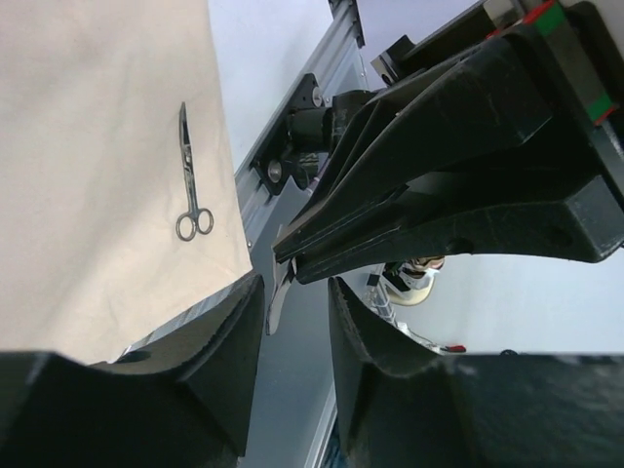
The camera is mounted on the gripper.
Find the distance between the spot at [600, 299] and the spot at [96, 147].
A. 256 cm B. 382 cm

A. 256 cm

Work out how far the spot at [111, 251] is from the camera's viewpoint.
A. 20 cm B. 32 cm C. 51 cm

B. 32 cm

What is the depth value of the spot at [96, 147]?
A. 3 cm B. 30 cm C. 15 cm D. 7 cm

B. 30 cm

